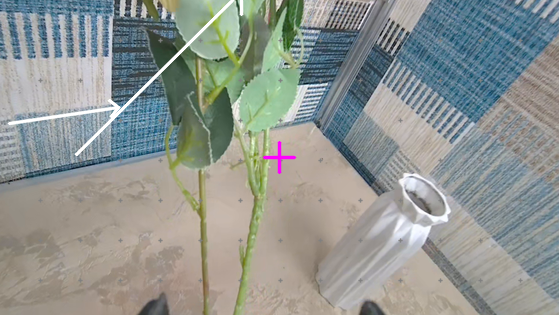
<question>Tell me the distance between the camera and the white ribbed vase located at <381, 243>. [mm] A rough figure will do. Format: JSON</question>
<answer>{"value_mm": 420}</answer>
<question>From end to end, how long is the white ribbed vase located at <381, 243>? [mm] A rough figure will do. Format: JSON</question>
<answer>{"value_mm": 246}</answer>
